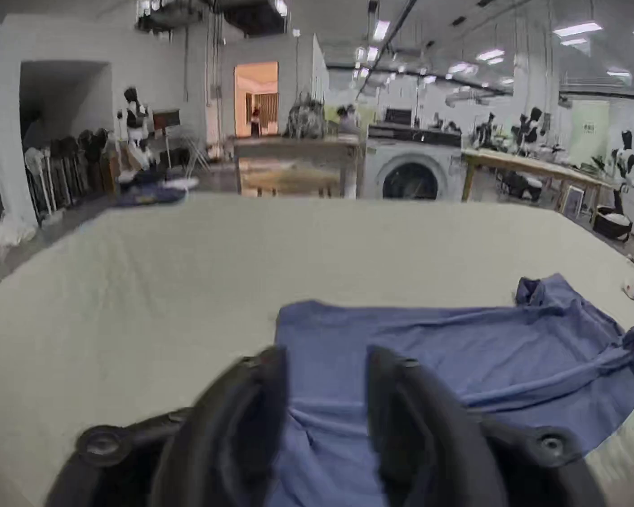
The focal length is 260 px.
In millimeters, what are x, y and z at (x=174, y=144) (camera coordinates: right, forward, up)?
(-3020, 4535, 2250)

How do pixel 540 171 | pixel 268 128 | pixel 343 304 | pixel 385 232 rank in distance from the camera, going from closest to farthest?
pixel 343 304 → pixel 385 232 → pixel 540 171 → pixel 268 128

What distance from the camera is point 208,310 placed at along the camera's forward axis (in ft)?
1.280

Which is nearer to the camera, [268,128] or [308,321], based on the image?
[308,321]

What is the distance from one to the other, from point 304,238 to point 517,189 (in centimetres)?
429.7

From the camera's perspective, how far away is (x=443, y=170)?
1.355 meters

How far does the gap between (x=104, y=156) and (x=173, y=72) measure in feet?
9.045

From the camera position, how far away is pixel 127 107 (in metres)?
2.455

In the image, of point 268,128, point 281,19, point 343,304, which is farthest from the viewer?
point 268,128

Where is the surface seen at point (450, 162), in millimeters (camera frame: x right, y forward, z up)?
(796, 1322, 532)

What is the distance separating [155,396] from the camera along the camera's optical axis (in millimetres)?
246

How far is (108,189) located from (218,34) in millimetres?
4488

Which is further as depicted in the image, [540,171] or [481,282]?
[540,171]

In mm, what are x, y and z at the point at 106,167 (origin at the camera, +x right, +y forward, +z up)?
(-3681, 3300, 1412)

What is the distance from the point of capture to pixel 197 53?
13.904ft

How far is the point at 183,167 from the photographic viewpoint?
467.2 centimetres

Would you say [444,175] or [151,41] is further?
[151,41]

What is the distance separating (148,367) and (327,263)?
384mm

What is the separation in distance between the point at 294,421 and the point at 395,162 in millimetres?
1408

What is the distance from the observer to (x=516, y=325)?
34.5 cm

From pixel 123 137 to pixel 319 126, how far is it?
3000mm

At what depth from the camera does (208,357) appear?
1.021 ft

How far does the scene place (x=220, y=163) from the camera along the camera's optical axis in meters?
5.135
